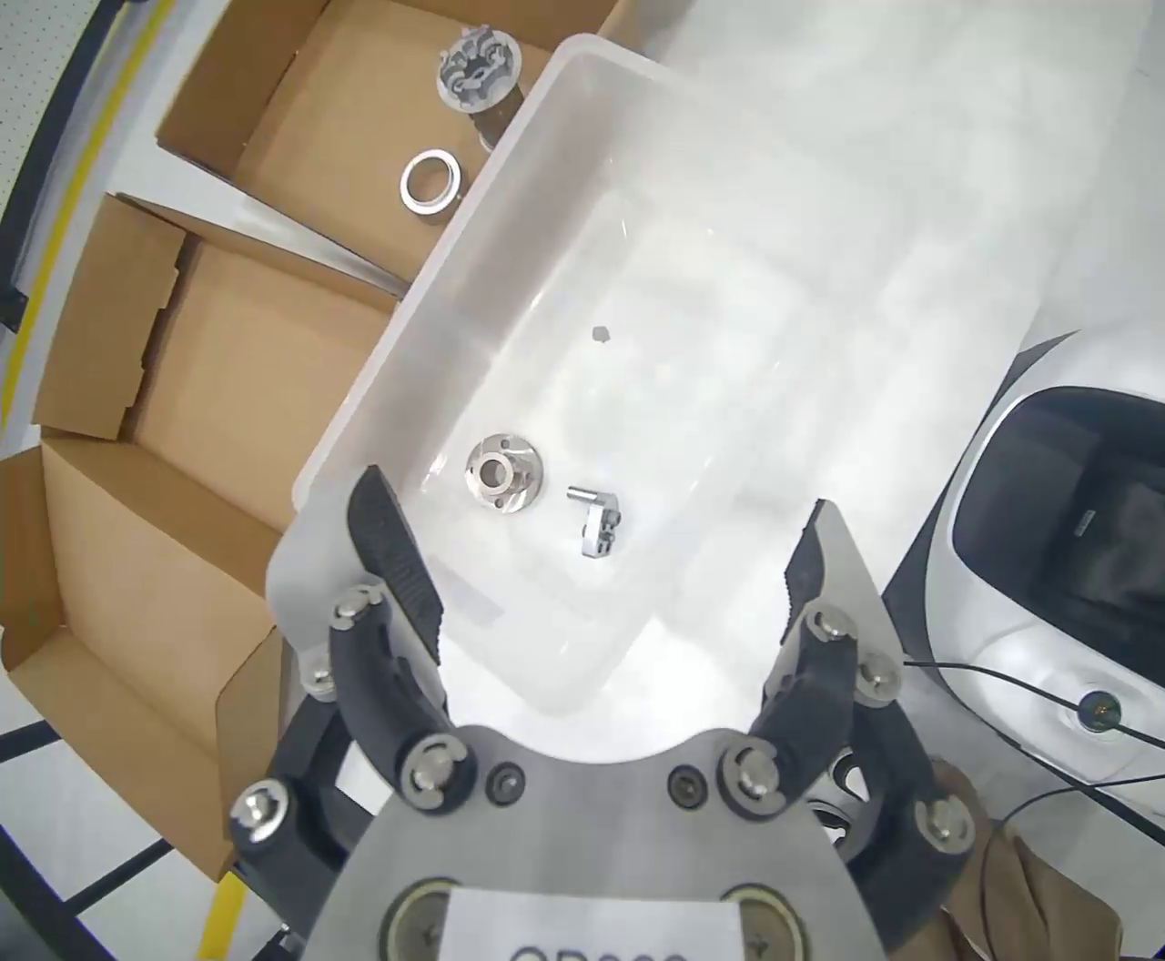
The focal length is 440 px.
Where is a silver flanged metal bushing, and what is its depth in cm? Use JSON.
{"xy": [503, 469], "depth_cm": 30.2}
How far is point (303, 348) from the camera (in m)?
0.334
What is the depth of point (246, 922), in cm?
123.6
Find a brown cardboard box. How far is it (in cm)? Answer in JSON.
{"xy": [139, 529], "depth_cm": 30.0}
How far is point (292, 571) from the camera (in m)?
0.086
